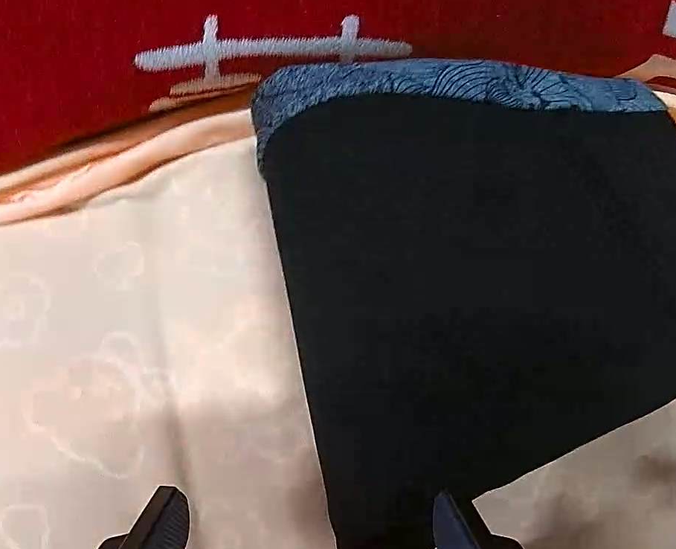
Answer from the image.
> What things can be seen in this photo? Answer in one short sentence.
A black garment with a blue patterned band lies on a pale peach cloth, with a red cloth with light markings behind it and two gripper tips at the bottom.
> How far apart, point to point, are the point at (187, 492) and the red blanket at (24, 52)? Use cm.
Around 23.1 cm
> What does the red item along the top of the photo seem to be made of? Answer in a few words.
Woven or fuzzy fabric
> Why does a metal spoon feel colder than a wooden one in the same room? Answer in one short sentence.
Metal conducts heat away from your hand faster than wood does.
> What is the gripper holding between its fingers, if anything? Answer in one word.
Nothing
